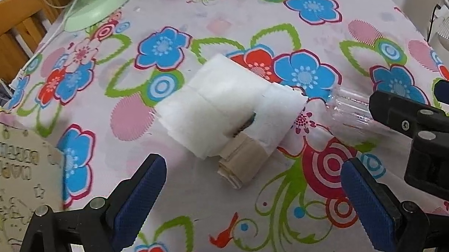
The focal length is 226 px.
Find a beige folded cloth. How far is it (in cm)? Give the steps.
Position in the image: (244, 161)
Opposite edges: (224, 178), (258, 141)
Size in the image = sqrt((258 - 224)^2 + (178 - 141)^2) = 50 px
Physical size ≈ 3.6 cm
Depth = focal length * physical size / size in the image = 226 * 3.6 / 50 = 16.3 cm
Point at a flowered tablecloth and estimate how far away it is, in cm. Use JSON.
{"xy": [242, 14], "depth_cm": 29.5}
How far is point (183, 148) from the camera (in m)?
0.182
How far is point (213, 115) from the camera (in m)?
0.173
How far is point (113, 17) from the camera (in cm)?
31.6
